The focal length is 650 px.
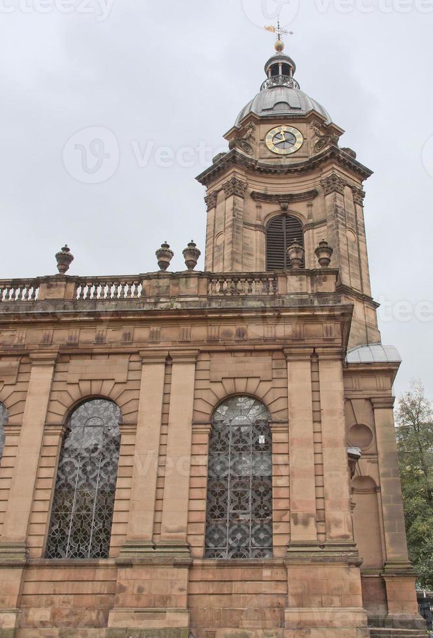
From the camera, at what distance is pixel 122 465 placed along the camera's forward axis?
17203 mm

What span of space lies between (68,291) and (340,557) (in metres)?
10.8

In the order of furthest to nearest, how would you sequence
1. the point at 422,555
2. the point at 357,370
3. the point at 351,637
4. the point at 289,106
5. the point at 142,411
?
the point at 289,106
the point at 422,555
the point at 357,370
the point at 142,411
the point at 351,637

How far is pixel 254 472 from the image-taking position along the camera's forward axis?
17.1 metres

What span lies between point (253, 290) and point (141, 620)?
31.6ft

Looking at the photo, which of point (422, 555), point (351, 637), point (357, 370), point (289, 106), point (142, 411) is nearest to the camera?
point (351, 637)

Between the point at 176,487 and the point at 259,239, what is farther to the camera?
the point at 259,239

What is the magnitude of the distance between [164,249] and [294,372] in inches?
224

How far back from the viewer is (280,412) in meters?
17.5

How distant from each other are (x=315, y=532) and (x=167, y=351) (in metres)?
6.25

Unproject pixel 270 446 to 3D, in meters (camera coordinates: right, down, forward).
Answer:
(1.44, 3.38, 17.28)

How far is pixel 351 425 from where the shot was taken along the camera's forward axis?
78.0 feet

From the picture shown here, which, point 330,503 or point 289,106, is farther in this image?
point 289,106

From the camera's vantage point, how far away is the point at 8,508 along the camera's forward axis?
17.0 metres

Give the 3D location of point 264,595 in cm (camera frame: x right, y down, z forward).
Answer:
(113, 654, 1546)

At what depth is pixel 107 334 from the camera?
18.9m

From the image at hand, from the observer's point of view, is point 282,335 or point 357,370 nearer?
point 282,335

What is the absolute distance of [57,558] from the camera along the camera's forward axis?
649 inches

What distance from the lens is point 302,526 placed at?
1592 centimetres

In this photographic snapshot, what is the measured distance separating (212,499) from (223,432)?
1.78 m

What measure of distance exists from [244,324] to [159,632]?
321 inches

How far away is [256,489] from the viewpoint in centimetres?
1689

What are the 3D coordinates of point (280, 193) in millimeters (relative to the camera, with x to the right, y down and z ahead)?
(2961, -5786, 30188)
